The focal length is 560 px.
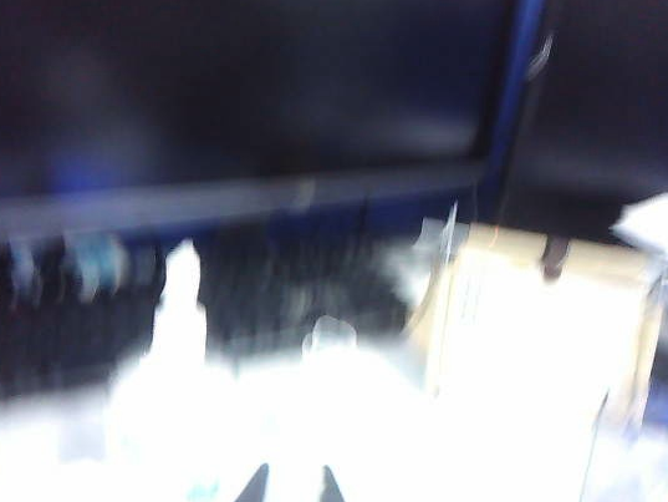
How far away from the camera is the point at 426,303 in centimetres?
55.8

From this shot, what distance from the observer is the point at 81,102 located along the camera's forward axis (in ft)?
1.372

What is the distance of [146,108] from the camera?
0.449m

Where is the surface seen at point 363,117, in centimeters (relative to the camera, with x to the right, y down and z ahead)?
(3.2, -14.1, 59.5)

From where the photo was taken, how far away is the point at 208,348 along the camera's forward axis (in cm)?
49.8

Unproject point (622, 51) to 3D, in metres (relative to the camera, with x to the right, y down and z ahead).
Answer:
(0.358, -0.247, 0.693)

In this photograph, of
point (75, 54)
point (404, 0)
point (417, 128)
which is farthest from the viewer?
point (417, 128)

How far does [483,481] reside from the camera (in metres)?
0.438

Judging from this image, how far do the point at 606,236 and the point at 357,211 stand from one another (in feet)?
1.145

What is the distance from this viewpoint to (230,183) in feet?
1.728

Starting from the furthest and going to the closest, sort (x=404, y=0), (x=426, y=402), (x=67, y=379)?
(x=404, y=0) > (x=426, y=402) > (x=67, y=379)

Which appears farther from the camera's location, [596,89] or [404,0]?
[596,89]

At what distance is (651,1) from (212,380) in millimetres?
672

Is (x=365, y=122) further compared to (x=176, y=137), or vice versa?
(x=365, y=122)

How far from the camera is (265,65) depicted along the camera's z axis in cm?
49.7

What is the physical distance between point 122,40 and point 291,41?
148mm

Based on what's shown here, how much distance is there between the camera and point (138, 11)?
41.5 centimetres

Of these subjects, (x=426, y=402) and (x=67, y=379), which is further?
(x=426, y=402)

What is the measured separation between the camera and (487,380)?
0.510 metres

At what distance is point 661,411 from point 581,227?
32.5cm

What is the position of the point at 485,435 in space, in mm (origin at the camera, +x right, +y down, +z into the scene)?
(131, 159, 487)

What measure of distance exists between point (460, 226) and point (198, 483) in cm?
59.2

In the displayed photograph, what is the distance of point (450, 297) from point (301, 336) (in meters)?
0.146
